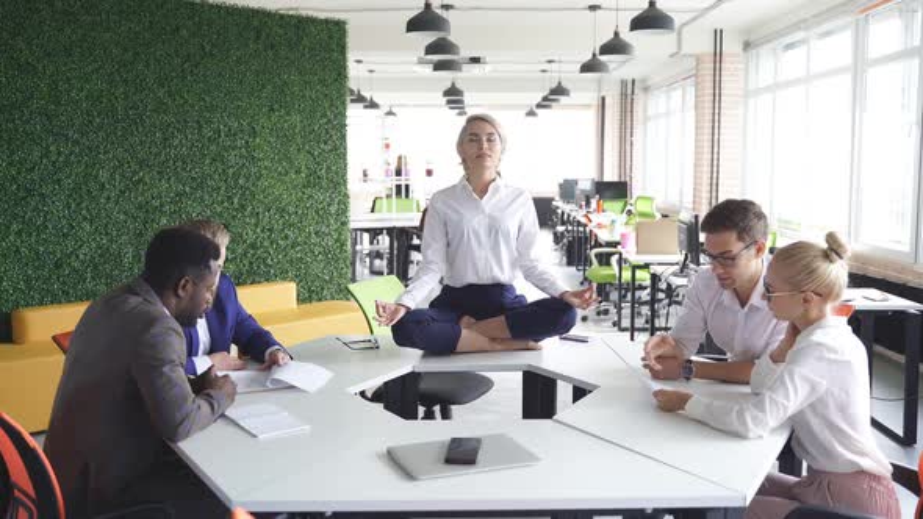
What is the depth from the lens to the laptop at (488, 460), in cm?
196.9
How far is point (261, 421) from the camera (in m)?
2.277
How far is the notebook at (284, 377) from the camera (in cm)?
271.8
